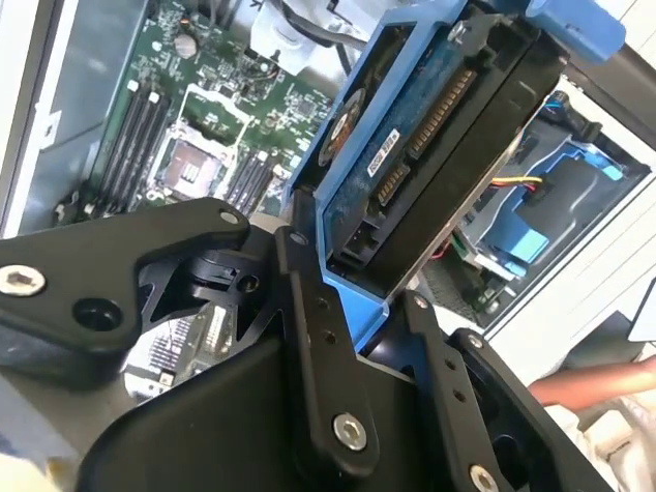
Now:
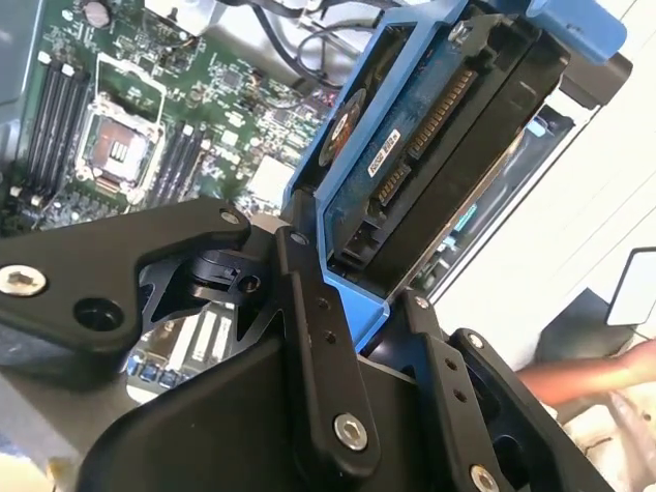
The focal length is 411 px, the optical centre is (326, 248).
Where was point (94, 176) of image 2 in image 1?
[164, 195]
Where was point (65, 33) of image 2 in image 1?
[152, 62]
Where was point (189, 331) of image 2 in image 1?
hidden
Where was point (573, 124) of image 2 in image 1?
[648, 171]
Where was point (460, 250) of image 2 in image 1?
[528, 280]
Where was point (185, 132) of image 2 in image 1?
[259, 157]
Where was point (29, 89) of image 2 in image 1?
[112, 113]
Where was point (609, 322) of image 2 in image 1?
[630, 339]
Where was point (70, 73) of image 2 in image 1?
[156, 100]
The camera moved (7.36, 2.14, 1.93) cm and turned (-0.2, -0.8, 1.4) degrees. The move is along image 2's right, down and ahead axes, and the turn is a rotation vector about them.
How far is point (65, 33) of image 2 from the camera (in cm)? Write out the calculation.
In image 1: (152, 62)
Lens distortion: small
Corrected for the turn = (152, 62) rotated by (0.2, 0.8, -1.4) degrees = (154, 66)
Parallax in x = 154 - 65 = 89 px
Pixels from centre = 154 - 326 = -172 px
Depth = (focal length · move right - pixels from centre · move ahead) / parallax = (411 · 7.36 - (-172) · 1.93) / 89 = (3024.96 - (-331.96)) / 89 = 3356.92 / 89 = 37.7 cm
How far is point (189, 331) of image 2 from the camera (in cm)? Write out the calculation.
In image 1: hidden, so can't triangulate
Estimated depth ≈ 47.2 cm
